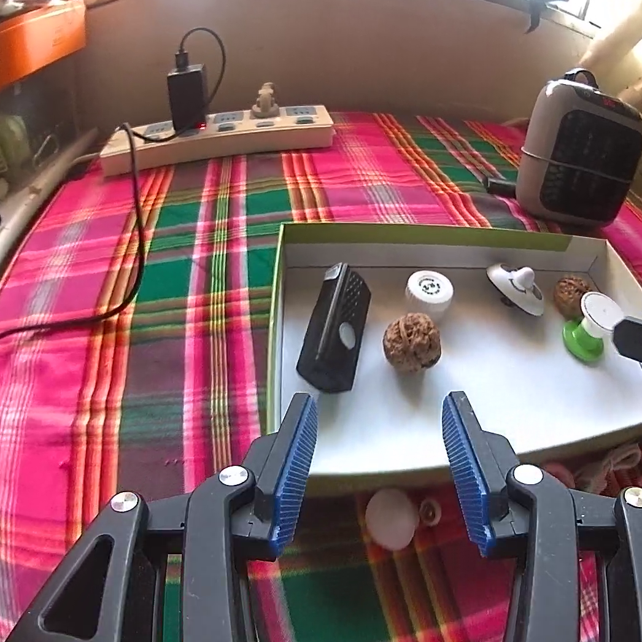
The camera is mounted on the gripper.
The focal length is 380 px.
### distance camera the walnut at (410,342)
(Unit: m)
approx. 0.179 m

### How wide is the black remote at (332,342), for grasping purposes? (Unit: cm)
approx. 2.7 cm

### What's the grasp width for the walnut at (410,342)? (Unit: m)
approx. 0.028 m

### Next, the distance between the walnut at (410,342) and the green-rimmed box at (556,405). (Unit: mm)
approx. 94 mm

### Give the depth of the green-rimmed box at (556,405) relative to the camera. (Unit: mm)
approx. 191 mm

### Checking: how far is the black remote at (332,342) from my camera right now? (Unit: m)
approx. 0.170 m

